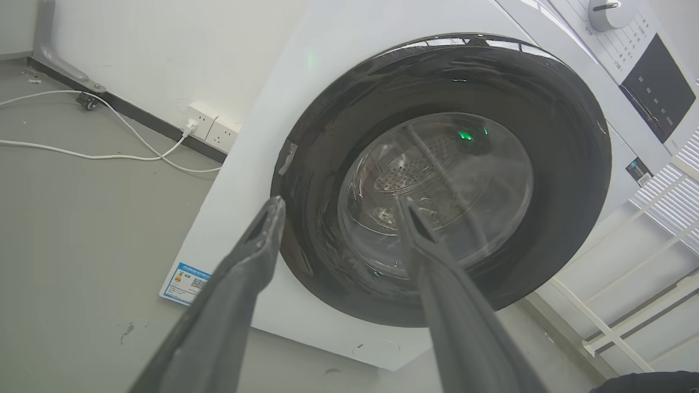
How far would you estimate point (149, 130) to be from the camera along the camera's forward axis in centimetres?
97.8

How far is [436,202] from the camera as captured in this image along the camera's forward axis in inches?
19.49

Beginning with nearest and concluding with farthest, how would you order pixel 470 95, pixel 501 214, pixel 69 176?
pixel 470 95
pixel 501 214
pixel 69 176

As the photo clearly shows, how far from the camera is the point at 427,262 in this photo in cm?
7.5

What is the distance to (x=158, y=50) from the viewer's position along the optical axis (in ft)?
2.79

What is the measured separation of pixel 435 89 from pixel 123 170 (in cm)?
88.9

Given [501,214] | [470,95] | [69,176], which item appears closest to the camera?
[470,95]

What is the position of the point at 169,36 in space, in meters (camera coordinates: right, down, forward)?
(-0.567, -0.503, 0.830)

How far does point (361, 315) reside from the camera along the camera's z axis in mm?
523

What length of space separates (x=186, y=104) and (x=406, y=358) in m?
1.07

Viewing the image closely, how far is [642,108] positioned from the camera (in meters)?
0.43

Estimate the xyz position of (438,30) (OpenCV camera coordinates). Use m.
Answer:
(0.104, -0.195, 0.319)

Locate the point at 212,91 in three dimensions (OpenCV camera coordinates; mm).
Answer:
(-475, -366, 937)

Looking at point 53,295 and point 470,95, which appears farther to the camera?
point 53,295

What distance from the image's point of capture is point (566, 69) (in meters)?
0.33

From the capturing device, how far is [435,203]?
0.50m

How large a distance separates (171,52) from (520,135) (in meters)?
1.02

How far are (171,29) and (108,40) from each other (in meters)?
0.22

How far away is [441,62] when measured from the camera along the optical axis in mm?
318

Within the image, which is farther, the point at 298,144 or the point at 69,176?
the point at 69,176

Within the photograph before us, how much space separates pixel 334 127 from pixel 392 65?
0.10m

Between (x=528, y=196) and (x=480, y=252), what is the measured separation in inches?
5.18

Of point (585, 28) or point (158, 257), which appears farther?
point (158, 257)
